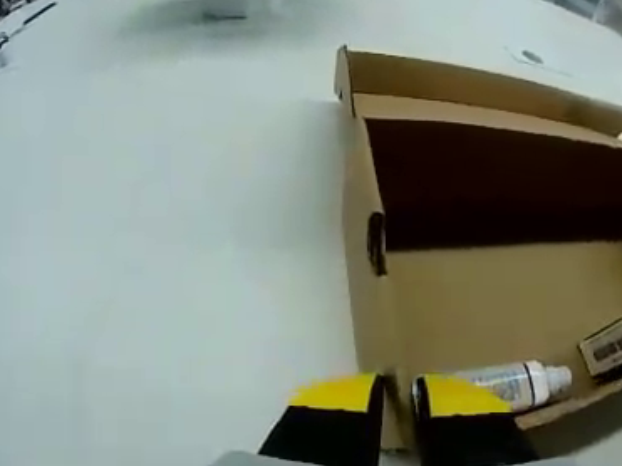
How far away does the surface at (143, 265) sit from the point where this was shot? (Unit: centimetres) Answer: 22.7 cm.
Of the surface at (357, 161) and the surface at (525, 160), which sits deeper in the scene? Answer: The surface at (525, 160).
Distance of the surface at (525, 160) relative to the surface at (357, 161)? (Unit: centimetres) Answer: 11.6 cm.
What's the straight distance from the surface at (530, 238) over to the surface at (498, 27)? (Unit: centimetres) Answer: 51.5 cm.
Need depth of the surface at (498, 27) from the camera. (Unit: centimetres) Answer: 51.4 cm.
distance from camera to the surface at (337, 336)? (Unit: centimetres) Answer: 20.2 cm.
